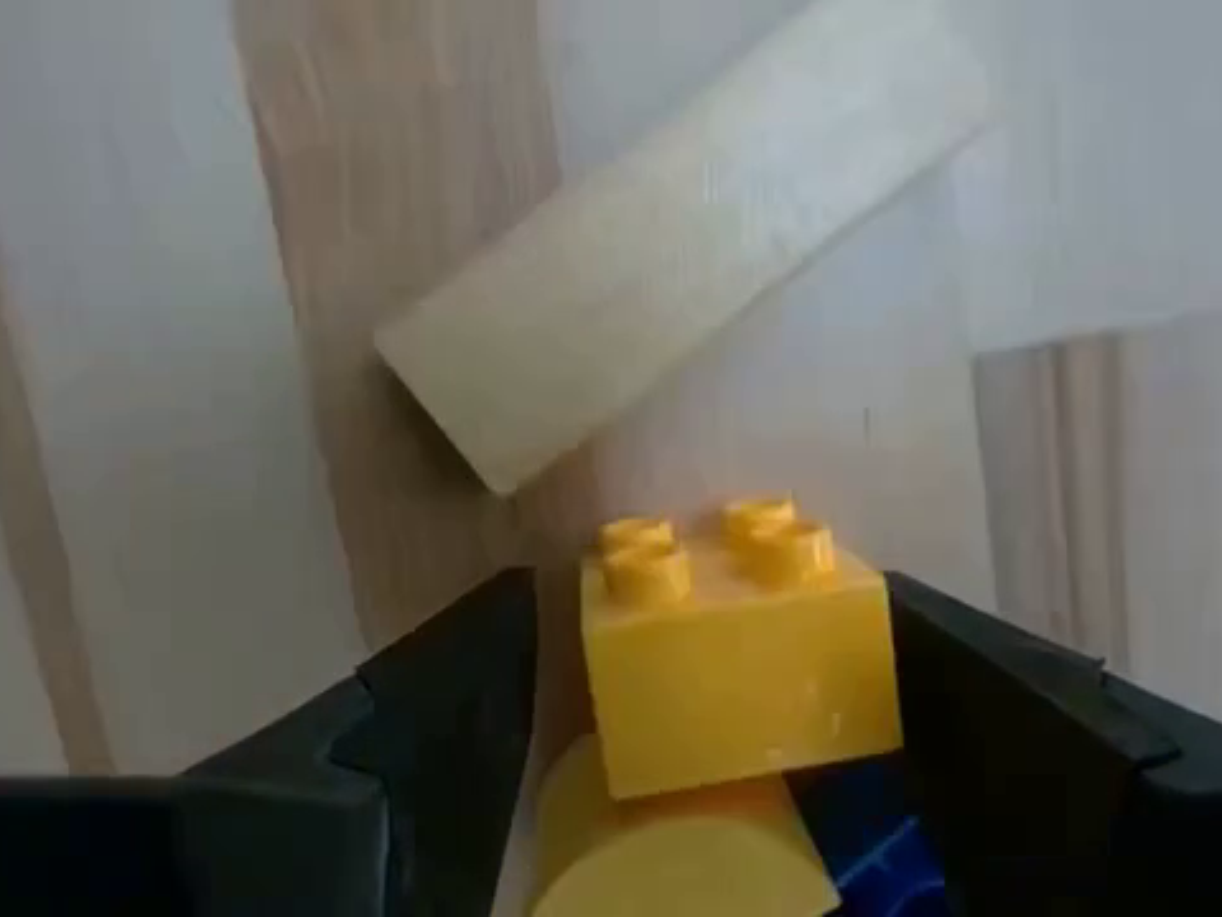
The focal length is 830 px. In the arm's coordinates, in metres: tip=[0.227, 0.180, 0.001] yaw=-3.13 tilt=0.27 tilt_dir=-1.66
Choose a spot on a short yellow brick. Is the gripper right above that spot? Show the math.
Short yellow brick: at (734, 668)
Spot straight below the gripper: (711, 604)
Offset right in the image: about -0.001 m
Offset up in the image: about 0.002 m
Image right, in the arm's axes = (cos(yaw), sin(yaw)) = (cos(-3.13), sin(-3.13)) = (-1.000, -0.012)
Image up, in the arm's axes = (-sin(yaw), cos(yaw)) = (0.012, -1.000)
Move = offset right * image right + offset up * image up = -0.001 * (-1.000, -0.012) + 0.002 * (0.012, -1.000) = (0.001, -0.002) m
New position = tip + move = (0.227, 0.180) + (0.001, -0.002) = (0.228, 0.178) m
Distance to move = sqrt(0.001^2 + (-0.002)^2) = 0.002 m
Lined up (within 0.02 m)? 0.002 < 0.02, so yes
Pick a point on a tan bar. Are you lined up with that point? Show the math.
Tan bar: at (681, 230)
Spot straight below the gripper: (711, 604)
Offset right in the image: about -0.005 m
Offset up in the image: about 0.047 m
Image right, in the arm's axes = (cos(yaw), sin(yaw)) = (cos(-3.13), sin(-3.13)) = (-1.000, -0.012)
Image up, in the arm's axes = (-sin(yaw), cos(yaw)) = (0.012, -1.000)
Move = offset right * image right + offset up * image up = -0.005 * (-1.000, -0.012) + 0.047 * (0.012, -1.000) = (0.006, -0.047) m
New position = tip + move = (0.227, 0.180) + (0.006, -0.047) = (0.233, 0.133) m
Distance to move = sqrt(0.006^2 + (-0.047)^2) = 0.047 m
Lined up (within 0.02 m)? 0.047 >= 0.02, so no
